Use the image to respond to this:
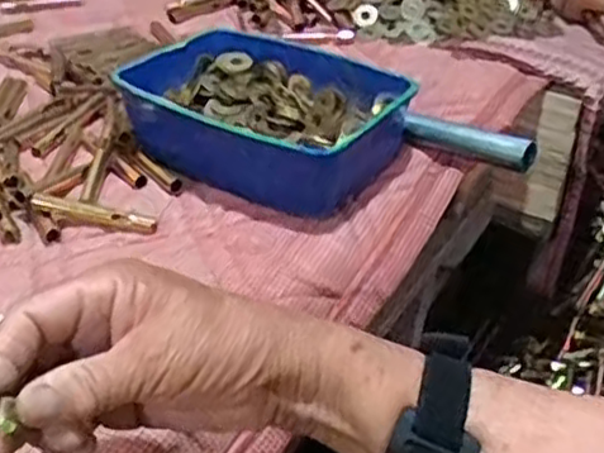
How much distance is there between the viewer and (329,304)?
1.727 ft

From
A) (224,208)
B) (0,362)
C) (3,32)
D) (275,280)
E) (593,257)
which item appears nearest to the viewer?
(0,362)

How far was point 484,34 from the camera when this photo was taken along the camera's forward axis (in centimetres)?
87.1

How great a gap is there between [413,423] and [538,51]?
0.60 m

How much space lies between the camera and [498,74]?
2.557 ft

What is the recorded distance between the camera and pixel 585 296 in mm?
1013

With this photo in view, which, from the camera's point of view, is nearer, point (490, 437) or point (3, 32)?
point (490, 437)

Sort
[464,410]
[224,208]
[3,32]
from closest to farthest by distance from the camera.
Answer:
[464,410]
[224,208]
[3,32]

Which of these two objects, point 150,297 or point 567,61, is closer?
point 150,297

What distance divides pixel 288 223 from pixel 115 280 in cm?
23.9

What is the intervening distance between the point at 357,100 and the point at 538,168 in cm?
28.3

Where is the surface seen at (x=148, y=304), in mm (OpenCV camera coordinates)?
(-63, 32, 335)

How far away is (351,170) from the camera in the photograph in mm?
611

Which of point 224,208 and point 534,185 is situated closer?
point 224,208

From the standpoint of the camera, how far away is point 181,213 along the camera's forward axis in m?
0.58

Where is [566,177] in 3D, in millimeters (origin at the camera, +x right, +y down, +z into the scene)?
(279, -51, 852)

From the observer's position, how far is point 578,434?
33.6 centimetres

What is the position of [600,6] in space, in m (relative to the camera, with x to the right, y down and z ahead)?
(0.334, -0.246, 0.903)

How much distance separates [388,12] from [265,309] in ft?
1.88

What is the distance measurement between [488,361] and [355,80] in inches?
22.13

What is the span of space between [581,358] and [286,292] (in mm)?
638

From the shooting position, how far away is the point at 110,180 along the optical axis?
1.978ft

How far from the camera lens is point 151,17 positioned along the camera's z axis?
86.9cm
